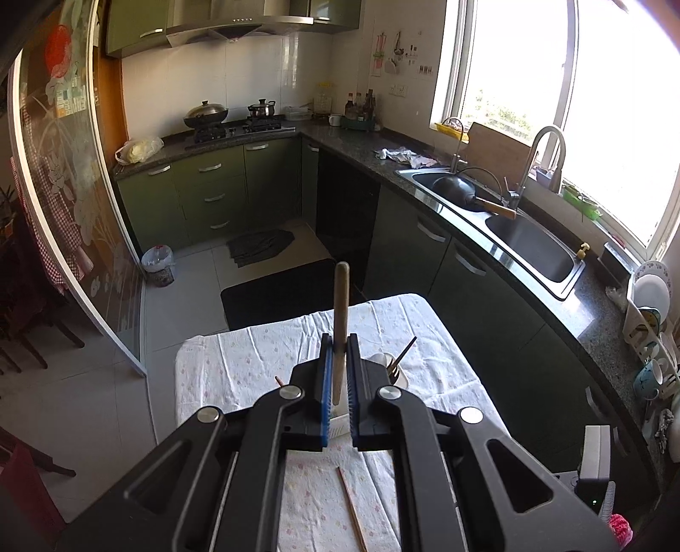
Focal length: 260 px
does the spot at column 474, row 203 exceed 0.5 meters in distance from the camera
Yes.
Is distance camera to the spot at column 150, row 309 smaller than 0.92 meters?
No.
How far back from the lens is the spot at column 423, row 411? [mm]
About 70 millimeters.
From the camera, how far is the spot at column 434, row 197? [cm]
About 88.6 centimeters.
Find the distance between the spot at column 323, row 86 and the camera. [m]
About 1.813 meters.
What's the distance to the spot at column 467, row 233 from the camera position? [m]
About 0.728 meters.
